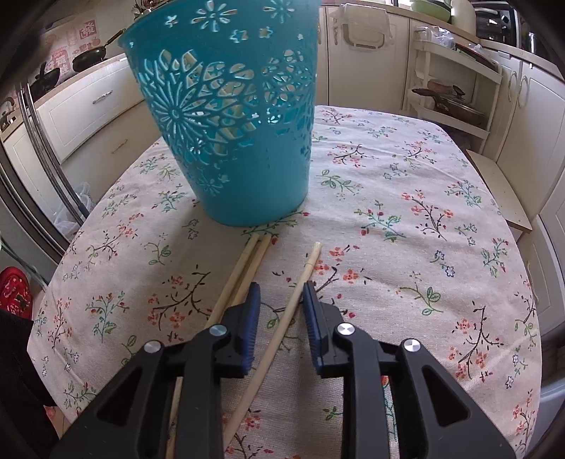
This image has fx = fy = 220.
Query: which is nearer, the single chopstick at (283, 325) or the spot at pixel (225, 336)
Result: spot at pixel (225, 336)
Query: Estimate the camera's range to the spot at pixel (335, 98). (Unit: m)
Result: 0.869
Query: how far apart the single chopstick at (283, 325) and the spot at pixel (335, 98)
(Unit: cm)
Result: 106.8
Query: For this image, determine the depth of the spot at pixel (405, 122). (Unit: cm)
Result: 27.3
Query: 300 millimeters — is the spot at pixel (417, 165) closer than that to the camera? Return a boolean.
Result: true
